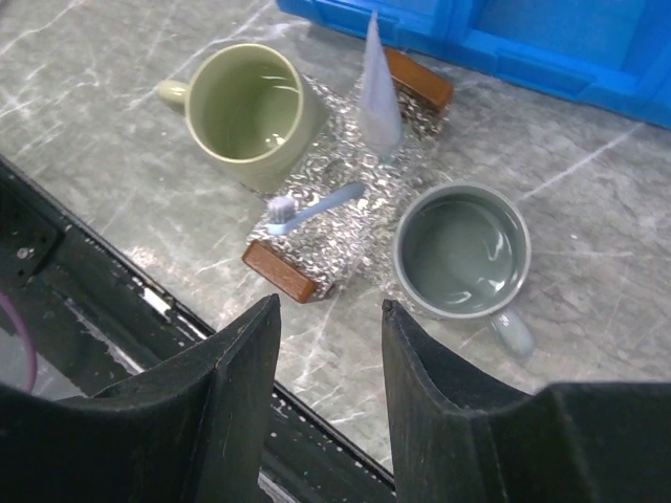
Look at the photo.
How far is the brown handle block at column 261, row 259 beyond where the jaws currently end, along the gripper axis?
(a) 3 inches
(b) 5 inches
Answer: b
How far does the arm still need to advance before the fingertips are even with the green mug at column 255, row 112?
(a) 11 inches
(b) 16 inches
(c) 8 inches
(d) 23 inches
Answer: a
Where does the brown handle block at column 261, row 259 sit laterally compared with the fingertips?
(a) right by 2 inches
(b) left by 2 inches
Answer: b
